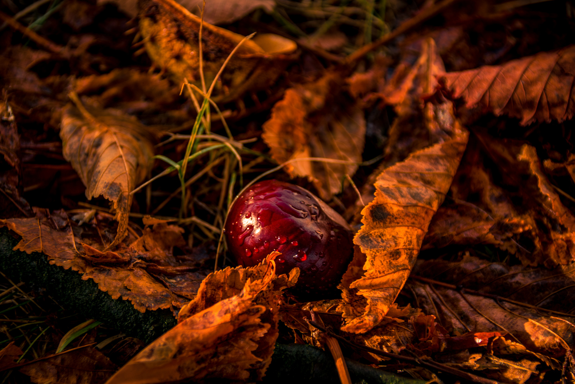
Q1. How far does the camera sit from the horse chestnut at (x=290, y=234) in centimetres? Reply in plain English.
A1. From the viewpoint of this photo, the horse chestnut at (x=290, y=234) is 9.6 cm away.

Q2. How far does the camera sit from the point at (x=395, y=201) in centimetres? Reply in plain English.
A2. From the viewpoint of this photo, the point at (x=395, y=201) is 9.7 cm away.

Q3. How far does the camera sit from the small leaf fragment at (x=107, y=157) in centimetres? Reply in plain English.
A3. From the viewpoint of this photo, the small leaf fragment at (x=107, y=157) is 10.7 cm away.

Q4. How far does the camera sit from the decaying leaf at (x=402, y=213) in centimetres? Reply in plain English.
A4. From the viewpoint of this photo, the decaying leaf at (x=402, y=213) is 9.8 cm away.

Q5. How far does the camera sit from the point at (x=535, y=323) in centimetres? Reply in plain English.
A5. From the viewpoint of this photo, the point at (x=535, y=323) is 9.5 cm away.

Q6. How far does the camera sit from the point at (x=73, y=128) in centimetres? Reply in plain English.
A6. From the viewpoint of this photo, the point at (x=73, y=128) is 11.6 cm away.

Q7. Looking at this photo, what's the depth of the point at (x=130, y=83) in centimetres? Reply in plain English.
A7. Relative to the camera, the point at (x=130, y=83) sits at a depth of 14.0 cm.

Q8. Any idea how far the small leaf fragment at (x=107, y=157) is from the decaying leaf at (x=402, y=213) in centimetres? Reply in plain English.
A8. A string stretched from the small leaf fragment at (x=107, y=157) to the decaying leaf at (x=402, y=213) would measure 8.1 cm.

